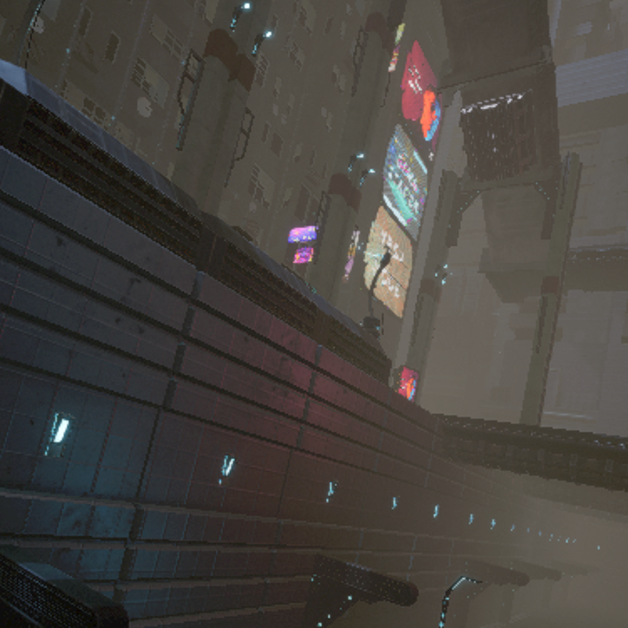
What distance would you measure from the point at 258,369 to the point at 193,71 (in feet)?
64.6

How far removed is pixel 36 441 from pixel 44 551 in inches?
88.9

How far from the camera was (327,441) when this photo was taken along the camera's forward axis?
18.7 meters

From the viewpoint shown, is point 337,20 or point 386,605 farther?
point 337,20

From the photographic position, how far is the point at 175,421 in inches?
511

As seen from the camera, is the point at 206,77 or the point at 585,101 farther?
the point at 585,101

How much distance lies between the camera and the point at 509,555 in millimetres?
42195

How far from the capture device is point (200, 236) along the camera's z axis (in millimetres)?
14287

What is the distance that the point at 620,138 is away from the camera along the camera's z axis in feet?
196

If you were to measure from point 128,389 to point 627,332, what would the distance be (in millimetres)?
48711

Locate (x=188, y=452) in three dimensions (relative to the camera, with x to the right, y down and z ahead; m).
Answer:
(-3.30, 3.66, 13.35)

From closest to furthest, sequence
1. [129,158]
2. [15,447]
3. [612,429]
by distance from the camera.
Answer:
[15,447] < [129,158] < [612,429]

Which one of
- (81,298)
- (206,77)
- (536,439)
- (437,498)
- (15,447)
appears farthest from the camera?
(437,498)

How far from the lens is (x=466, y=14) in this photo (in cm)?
3327

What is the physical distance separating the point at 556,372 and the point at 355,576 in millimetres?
41550

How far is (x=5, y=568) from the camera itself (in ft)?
27.0

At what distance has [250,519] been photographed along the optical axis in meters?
15.2

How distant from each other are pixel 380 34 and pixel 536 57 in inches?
347

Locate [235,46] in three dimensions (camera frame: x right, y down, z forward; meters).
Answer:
(-3.03, -9.59, 21.11)

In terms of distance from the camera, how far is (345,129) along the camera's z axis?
94.4 feet

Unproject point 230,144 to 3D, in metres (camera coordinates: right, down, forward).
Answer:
(-3.24, -6.12, 20.90)

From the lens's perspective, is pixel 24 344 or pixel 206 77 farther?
pixel 206 77

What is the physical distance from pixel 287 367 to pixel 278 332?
1.19 meters
